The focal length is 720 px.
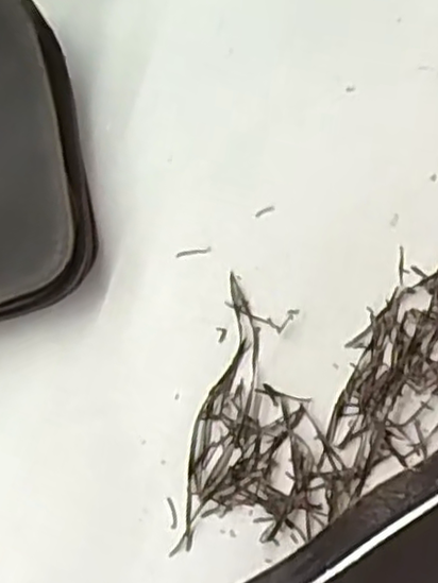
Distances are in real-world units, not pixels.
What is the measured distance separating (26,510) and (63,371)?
50 mm

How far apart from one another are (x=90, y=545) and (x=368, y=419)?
0.108 m

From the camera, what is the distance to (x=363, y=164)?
11.85 inches

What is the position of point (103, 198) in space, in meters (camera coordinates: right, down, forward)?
(-0.049, -0.040, 0.308)

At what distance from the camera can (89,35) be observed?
1.102ft

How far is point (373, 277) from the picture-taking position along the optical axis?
0.933 ft

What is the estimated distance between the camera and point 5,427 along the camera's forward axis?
0.283 meters

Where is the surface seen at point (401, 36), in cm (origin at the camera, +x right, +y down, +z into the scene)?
(8.4, -11.8, 32.0)

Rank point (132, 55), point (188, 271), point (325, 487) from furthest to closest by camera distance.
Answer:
point (132, 55) → point (188, 271) → point (325, 487)

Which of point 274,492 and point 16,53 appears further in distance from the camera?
point 16,53

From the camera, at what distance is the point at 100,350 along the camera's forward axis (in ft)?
0.944

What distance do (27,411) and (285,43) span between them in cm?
19.5

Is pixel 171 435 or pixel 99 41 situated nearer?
pixel 171 435

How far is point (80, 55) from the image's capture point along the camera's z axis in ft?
1.088

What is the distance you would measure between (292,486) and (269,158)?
134mm

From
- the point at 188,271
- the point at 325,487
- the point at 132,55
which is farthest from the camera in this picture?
the point at 132,55

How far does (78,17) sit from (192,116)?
0.266 feet

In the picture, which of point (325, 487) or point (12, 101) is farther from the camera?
point (12, 101)

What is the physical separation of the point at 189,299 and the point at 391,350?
0.266 ft

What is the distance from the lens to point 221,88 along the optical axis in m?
0.319

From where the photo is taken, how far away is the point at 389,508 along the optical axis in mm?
173

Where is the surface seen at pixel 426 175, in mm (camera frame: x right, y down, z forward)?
(87, -48, 295)

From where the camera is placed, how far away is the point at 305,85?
0.316 m
